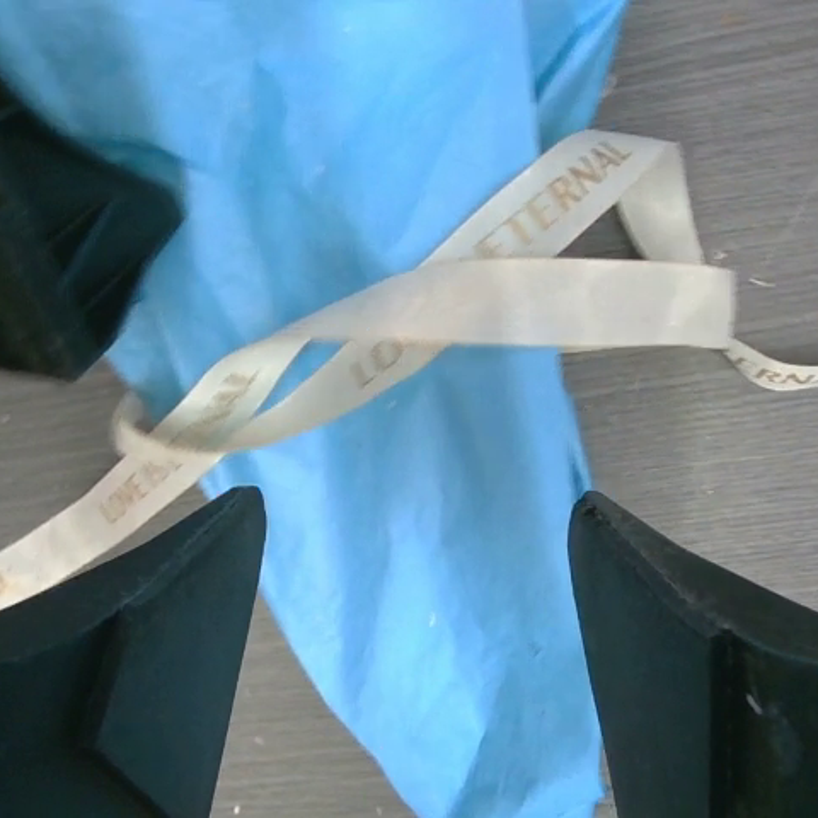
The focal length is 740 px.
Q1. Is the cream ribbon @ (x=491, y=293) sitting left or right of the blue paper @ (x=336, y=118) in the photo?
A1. right

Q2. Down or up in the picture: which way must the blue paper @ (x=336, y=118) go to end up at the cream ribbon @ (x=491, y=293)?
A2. down

